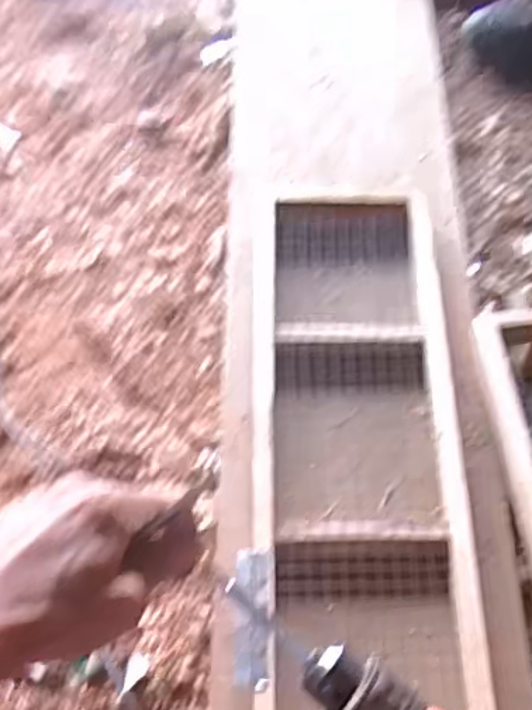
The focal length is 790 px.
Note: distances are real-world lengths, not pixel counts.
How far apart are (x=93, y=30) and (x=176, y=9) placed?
0.440ft

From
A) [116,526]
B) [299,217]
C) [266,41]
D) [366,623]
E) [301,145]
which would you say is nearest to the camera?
[116,526]

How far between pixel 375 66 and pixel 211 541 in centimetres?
73.1

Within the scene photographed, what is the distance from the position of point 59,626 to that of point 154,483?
485 millimetres

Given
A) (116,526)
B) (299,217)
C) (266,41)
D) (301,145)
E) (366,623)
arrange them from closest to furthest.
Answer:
(116,526)
(366,623)
(299,217)
(301,145)
(266,41)

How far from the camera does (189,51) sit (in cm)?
123.5

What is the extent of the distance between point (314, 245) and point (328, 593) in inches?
16.42

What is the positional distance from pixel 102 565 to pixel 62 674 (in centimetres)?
42.2

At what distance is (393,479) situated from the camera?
74.8 cm

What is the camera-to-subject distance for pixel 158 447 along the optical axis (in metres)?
0.813

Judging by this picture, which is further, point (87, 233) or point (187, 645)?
point (87, 233)

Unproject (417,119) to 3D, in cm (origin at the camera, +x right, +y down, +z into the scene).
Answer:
(20.0, -29.5, 109.5)

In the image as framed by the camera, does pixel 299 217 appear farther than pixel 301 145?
No

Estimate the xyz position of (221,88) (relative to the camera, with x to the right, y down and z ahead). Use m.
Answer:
(-0.056, -0.346, 1.163)

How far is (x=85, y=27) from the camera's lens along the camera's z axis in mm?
1308

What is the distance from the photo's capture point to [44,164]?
1.091 metres

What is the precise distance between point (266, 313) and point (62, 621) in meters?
0.554

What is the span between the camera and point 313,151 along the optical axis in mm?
1042

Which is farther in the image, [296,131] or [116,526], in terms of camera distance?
[296,131]

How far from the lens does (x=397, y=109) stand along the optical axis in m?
1.110

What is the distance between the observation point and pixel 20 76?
1216mm

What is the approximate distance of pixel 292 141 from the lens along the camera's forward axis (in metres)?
1.049

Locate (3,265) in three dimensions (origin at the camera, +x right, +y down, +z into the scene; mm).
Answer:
(-298, -93, 961)
